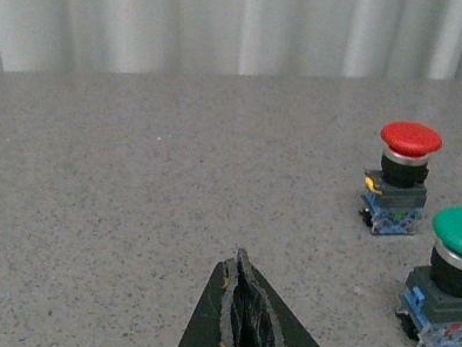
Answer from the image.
1. Can the hand, opened 0.9 in, get around the red-capped button @ <409, 138>?
no
